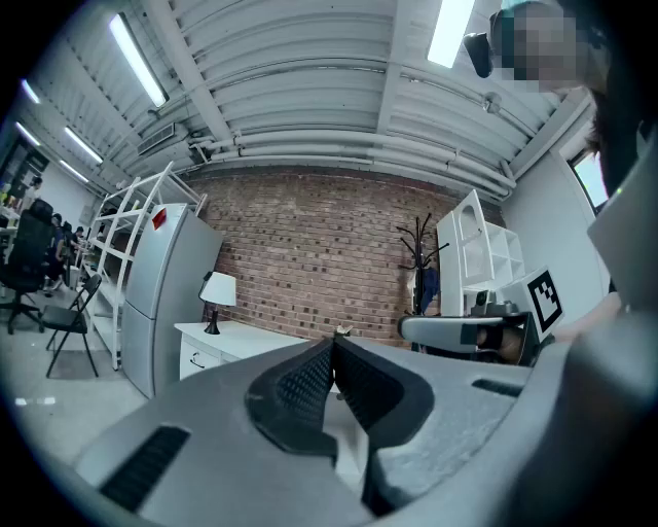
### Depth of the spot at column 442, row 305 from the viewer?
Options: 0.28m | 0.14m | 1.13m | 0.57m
1.13m

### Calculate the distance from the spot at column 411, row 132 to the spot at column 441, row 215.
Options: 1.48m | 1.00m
1.00m

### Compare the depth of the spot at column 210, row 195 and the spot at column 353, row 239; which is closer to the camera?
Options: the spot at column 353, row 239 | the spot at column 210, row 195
the spot at column 353, row 239

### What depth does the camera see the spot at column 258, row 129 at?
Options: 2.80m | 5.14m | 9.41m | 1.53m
1.53m

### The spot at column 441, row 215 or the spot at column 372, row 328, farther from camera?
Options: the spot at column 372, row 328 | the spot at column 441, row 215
the spot at column 441, row 215

